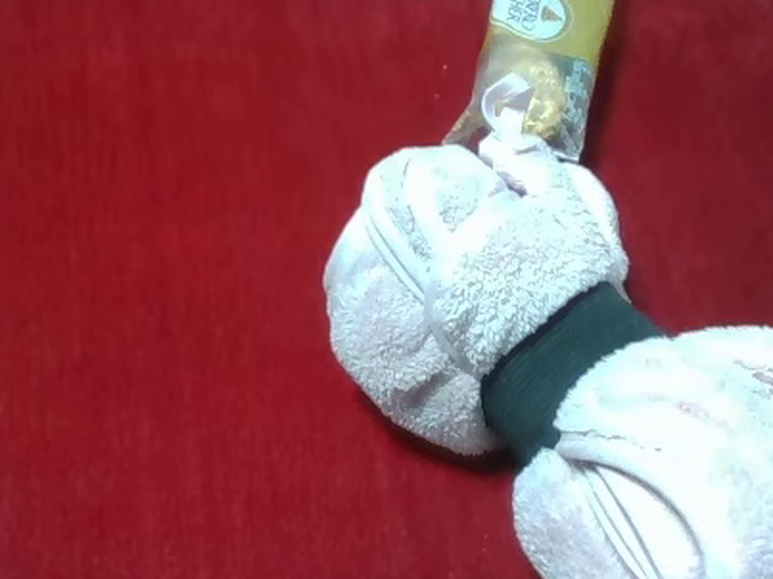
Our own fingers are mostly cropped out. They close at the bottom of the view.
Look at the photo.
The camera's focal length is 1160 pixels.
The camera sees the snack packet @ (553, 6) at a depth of 463 millimetres.
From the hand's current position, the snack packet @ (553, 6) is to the right.
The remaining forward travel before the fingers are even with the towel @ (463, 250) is 213 millimetres.
